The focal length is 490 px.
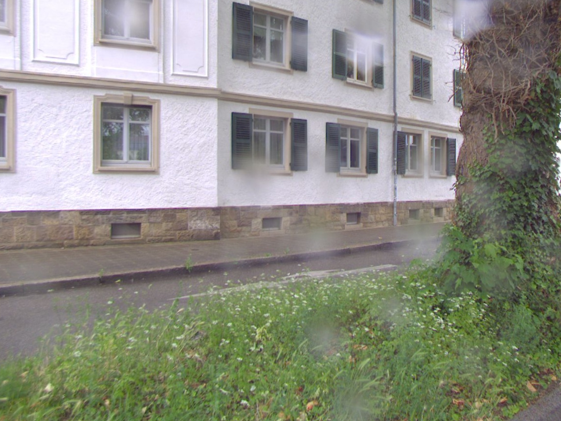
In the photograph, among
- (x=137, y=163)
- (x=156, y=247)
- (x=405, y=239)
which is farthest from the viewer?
(x=405, y=239)

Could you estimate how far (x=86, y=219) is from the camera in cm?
1173

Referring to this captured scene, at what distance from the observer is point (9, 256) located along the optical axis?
10148mm

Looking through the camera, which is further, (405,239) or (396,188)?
(396,188)

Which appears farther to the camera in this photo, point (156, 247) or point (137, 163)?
point (137, 163)

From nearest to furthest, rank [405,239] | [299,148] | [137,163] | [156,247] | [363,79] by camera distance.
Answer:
[156,247] → [137,163] → [405,239] → [299,148] → [363,79]

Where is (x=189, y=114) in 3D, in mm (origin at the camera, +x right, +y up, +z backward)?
(-2337, 2389, -12575)

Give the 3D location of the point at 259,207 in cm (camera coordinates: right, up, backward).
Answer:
(-59, 9, -1386)

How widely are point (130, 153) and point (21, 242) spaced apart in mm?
3149

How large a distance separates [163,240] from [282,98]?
17.0 feet

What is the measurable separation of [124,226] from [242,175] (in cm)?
336

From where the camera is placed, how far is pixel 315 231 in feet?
49.0

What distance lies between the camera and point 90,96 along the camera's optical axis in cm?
1173

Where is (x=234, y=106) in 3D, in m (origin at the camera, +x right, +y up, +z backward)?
(-1.28, 2.77, -13.39)

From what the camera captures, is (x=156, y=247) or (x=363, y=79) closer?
(x=156, y=247)

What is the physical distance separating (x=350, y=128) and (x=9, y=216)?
10.6 meters

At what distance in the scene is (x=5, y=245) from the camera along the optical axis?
1119cm

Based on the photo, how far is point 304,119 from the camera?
47.9 ft

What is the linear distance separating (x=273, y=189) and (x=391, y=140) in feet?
18.4

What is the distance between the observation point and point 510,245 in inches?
171

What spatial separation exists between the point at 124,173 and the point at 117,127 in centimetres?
128

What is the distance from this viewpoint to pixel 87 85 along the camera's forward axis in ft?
38.2

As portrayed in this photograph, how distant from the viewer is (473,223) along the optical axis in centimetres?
473
